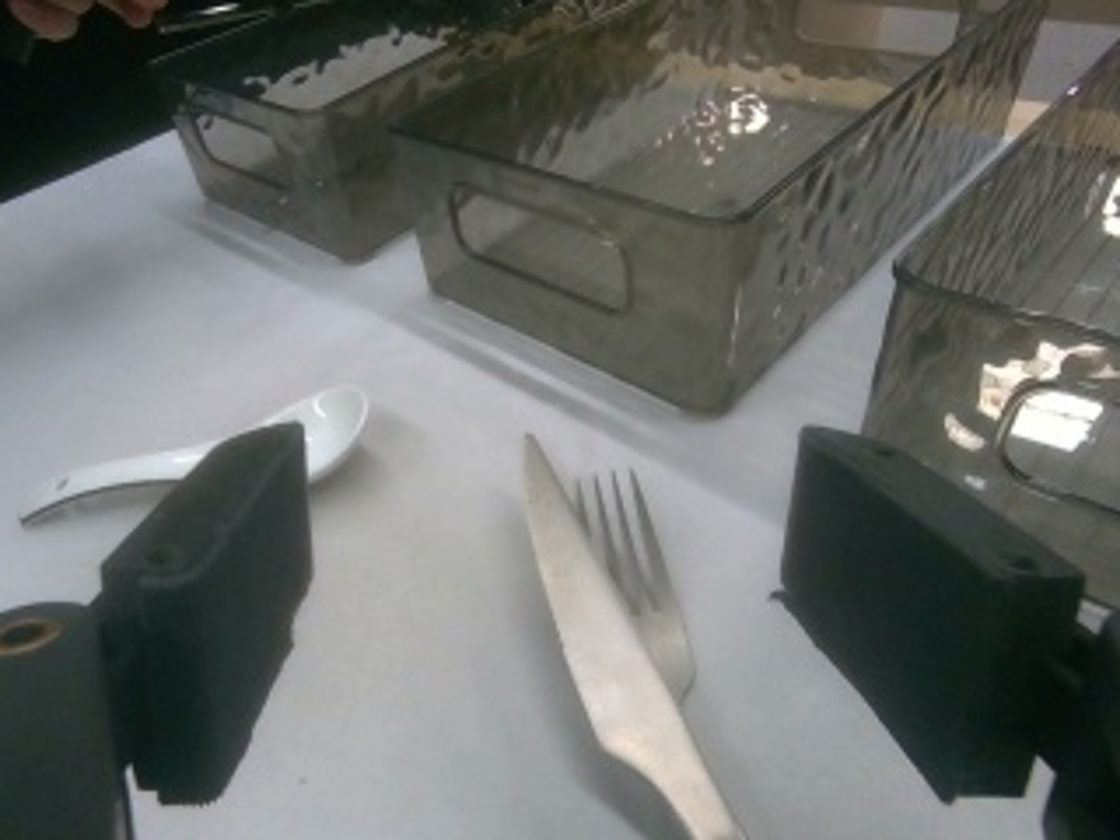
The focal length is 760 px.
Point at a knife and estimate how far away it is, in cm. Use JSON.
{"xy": [631, 708], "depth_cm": 17.4}
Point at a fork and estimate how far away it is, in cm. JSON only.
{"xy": [642, 575], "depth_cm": 22.0}
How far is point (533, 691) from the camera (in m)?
0.199
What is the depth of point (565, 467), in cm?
25.6
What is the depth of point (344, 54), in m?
0.483
